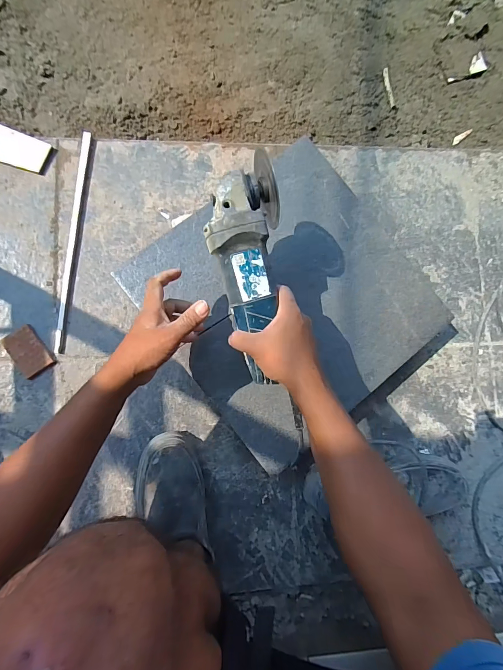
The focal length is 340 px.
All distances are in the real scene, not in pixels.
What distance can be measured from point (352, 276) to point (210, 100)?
19.42 inches

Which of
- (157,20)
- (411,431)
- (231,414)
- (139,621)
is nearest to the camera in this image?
(139,621)

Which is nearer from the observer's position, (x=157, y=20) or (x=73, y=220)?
(x=73, y=220)

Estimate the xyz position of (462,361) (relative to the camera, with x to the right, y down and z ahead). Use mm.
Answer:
(404, 50, 642)

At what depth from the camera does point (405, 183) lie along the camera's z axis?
0.675 metres

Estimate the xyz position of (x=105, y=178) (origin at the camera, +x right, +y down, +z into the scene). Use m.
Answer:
(-0.268, -0.286, 0.614)

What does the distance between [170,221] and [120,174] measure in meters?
0.127

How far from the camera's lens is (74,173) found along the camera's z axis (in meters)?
0.611

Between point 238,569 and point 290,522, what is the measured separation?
0.115 m

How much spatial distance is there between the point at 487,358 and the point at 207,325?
544 millimetres

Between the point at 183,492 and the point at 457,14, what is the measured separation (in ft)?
3.958

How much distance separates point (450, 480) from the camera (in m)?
0.555

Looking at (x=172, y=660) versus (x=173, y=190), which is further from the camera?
(x=173, y=190)

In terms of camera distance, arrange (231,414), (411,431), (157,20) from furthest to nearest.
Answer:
(157,20)
(411,431)
(231,414)

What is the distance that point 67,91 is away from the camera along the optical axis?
0.701 metres

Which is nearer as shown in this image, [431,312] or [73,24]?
[431,312]

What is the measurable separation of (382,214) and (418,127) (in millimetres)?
282

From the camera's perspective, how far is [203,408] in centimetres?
58.6

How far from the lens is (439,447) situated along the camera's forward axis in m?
0.616

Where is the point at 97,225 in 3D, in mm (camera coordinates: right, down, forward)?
(-275, -197, 602)

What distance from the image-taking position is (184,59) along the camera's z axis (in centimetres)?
72.6

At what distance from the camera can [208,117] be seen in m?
0.695

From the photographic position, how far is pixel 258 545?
56.9 centimetres
